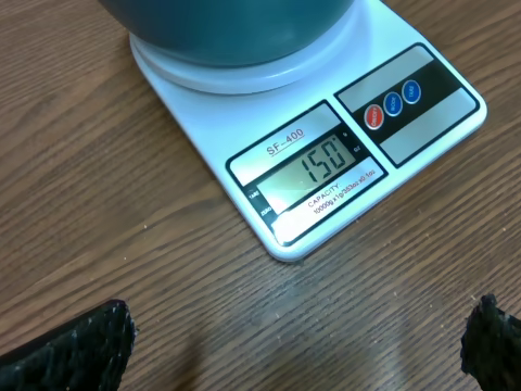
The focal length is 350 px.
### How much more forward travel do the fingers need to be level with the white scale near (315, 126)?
~11.8 centimeters

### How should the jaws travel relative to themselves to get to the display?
right: 0.9 centimeters, then up: 0.7 centimeters, then forward: 10.3 centimeters

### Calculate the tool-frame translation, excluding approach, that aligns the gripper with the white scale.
right: 0.6 centimeters, then up: 2.2 centimeters

